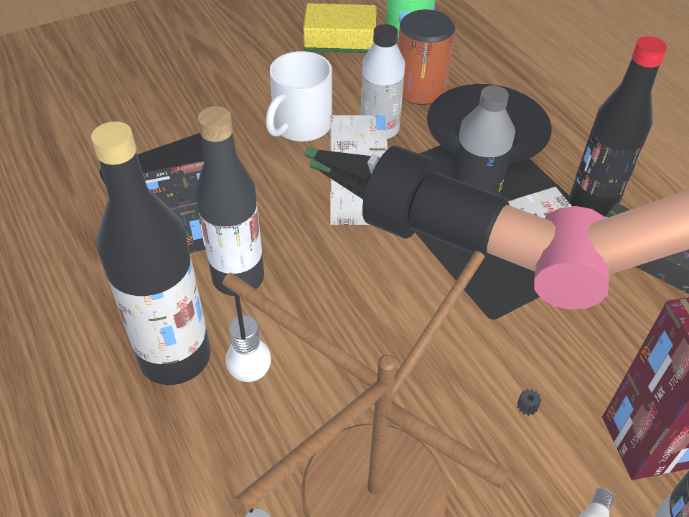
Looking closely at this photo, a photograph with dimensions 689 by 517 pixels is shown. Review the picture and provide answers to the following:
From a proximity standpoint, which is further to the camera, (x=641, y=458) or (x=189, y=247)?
(x=189, y=247)

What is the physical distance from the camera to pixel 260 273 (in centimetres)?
85.3

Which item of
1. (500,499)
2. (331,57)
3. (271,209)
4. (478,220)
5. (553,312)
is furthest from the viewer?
(331,57)

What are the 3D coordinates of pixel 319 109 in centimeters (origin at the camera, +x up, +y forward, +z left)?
(19.4, 99.4, 3.2)

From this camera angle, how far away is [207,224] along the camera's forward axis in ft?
2.539

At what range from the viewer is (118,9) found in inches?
48.15

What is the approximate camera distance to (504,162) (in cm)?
88.3

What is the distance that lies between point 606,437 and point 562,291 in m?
0.194

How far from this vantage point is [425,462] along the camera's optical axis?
0.715m

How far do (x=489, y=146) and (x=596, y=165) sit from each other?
0.131 metres

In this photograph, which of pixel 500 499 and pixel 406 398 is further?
pixel 406 398

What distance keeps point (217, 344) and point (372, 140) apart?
1.010 ft

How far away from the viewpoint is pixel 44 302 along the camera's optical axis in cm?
84.6

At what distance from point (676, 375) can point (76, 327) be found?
59.7cm

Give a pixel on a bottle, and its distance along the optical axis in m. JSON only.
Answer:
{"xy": [227, 205], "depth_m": 0.748}

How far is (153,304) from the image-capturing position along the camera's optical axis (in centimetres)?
67.7

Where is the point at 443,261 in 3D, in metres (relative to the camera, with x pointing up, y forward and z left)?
(-0.003, 0.892, -0.115)

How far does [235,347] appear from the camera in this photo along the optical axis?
67.7 cm
